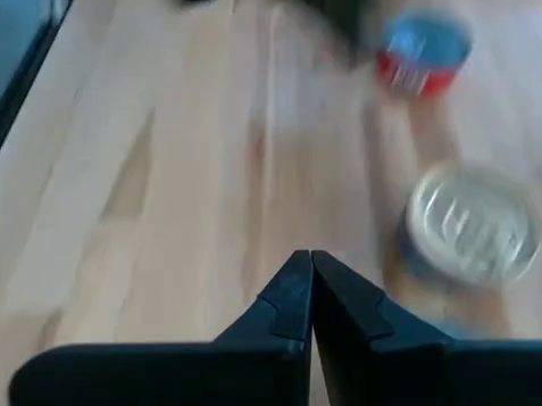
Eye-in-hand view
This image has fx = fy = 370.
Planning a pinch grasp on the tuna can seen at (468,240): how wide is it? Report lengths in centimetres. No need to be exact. roughly 9 cm
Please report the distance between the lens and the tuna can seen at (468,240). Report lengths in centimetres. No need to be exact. roughly 23 cm
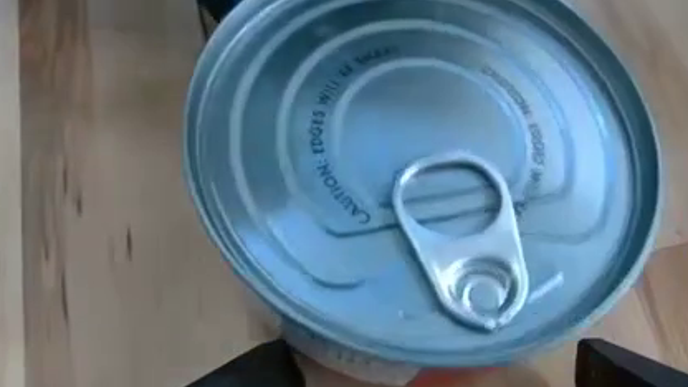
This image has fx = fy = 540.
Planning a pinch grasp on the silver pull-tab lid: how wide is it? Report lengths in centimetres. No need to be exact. roughly 2 cm
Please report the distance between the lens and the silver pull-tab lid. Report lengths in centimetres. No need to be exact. roughly 9 cm
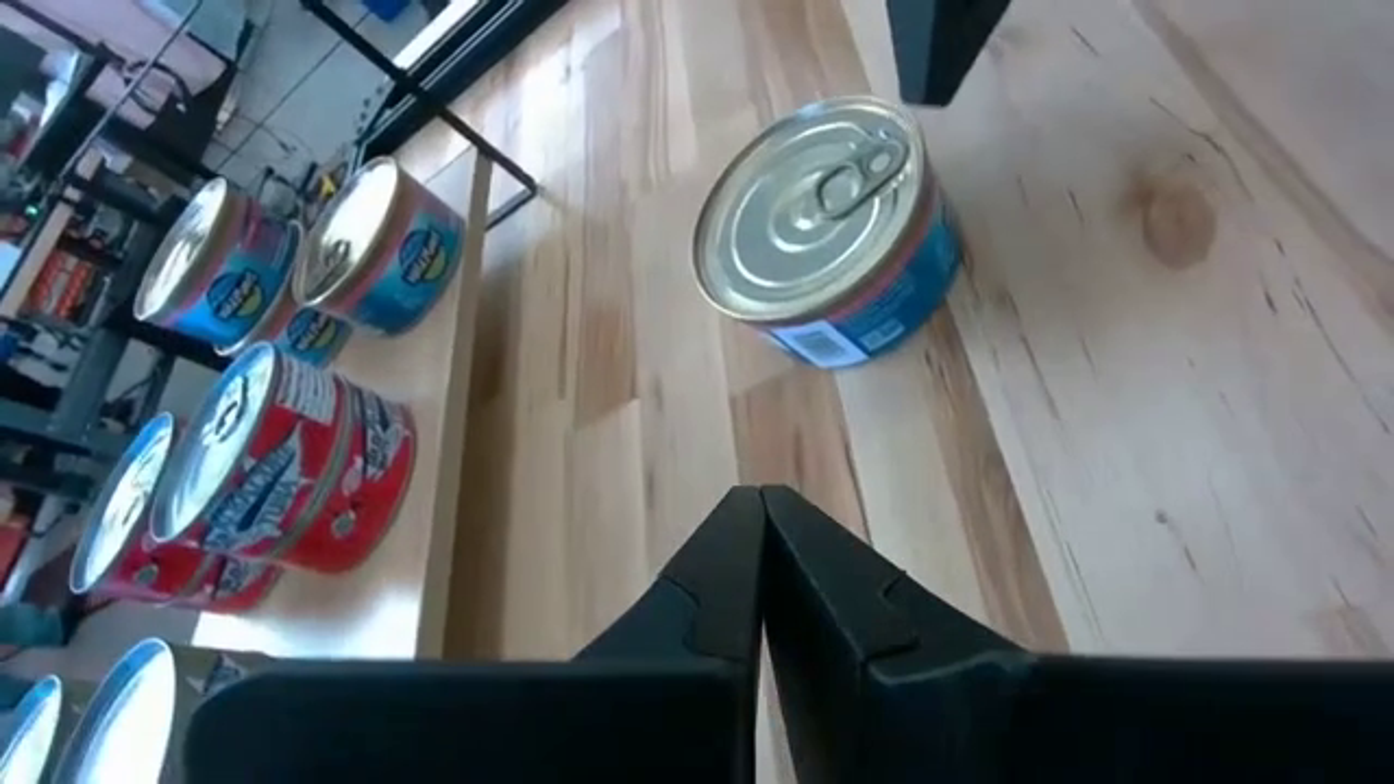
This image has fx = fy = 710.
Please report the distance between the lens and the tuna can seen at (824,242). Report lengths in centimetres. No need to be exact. roughly 21 cm
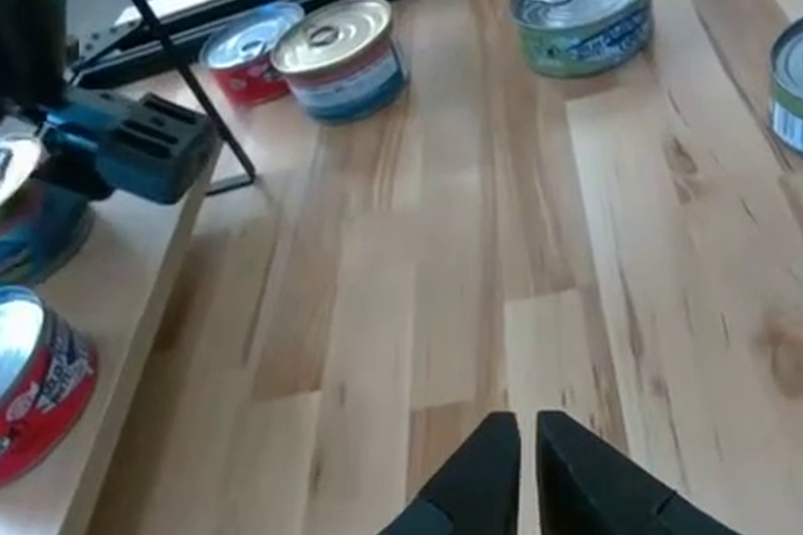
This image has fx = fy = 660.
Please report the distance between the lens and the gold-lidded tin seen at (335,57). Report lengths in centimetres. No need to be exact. roughly 41 cm
